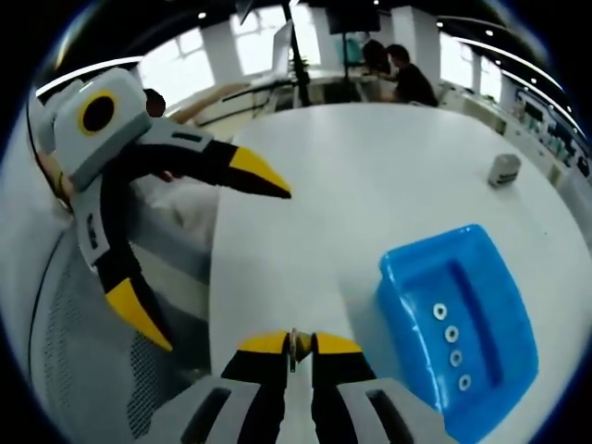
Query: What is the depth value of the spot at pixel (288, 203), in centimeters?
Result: Approximately 25.4 cm.
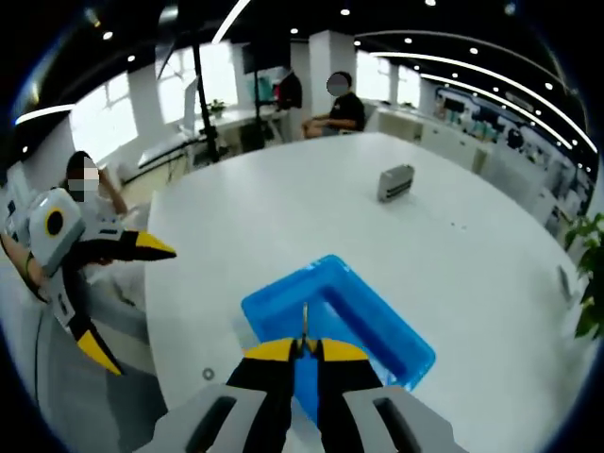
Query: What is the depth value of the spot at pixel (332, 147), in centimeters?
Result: Approximately 70.9 cm.
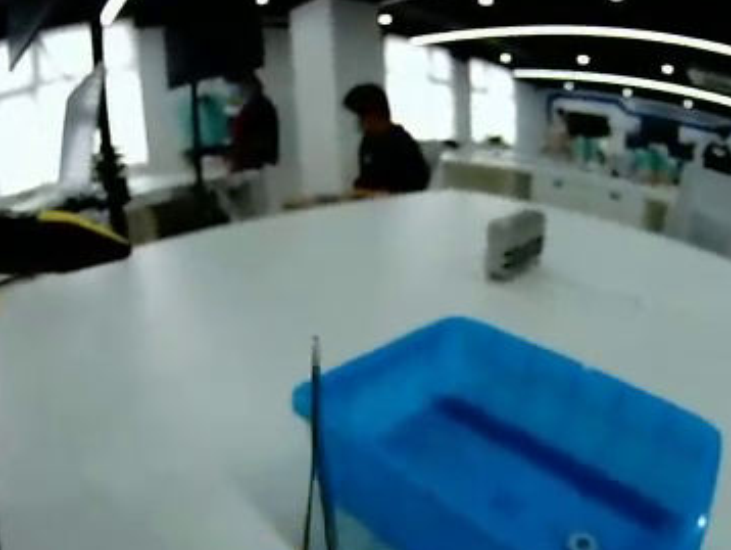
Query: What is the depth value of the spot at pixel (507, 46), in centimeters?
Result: Approximately 460.5 cm.
